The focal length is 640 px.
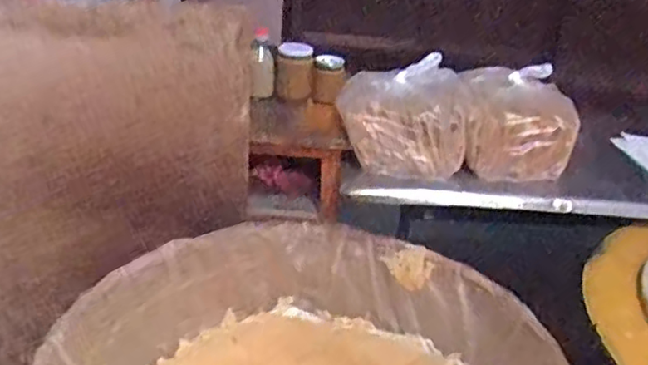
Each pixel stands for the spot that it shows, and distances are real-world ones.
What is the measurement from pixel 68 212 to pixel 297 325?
0.49 m

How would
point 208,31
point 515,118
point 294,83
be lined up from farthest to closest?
point 294,83, point 515,118, point 208,31

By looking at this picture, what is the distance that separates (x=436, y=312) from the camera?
47.46 inches

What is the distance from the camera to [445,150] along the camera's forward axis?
119.2cm

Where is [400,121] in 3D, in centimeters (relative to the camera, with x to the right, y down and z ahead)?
(14.1, -11.2, 117.9)

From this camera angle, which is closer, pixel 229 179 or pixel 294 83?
pixel 229 179

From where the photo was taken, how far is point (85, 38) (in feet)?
3.60

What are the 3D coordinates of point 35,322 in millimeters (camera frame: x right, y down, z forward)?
(-582, 282, 1326)

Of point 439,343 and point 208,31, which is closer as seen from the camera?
point 208,31

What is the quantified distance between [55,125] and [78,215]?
191 millimetres

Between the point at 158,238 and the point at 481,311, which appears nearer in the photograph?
the point at 481,311

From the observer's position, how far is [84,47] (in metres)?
1.10

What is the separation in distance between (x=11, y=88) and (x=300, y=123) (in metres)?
0.50

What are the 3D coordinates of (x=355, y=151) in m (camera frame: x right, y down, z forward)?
(0.061, -0.058, 1.213)

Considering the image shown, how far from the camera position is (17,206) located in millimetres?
1227

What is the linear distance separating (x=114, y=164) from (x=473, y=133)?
67.2cm

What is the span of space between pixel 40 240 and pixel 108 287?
1.013 ft

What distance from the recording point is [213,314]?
4.019 feet

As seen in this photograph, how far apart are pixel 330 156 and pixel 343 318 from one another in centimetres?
32.6

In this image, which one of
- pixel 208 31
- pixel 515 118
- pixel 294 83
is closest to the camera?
pixel 208 31

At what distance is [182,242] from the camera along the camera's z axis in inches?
45.91

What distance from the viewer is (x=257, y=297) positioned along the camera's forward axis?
1264mm

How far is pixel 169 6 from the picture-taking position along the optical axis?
3.501 feet
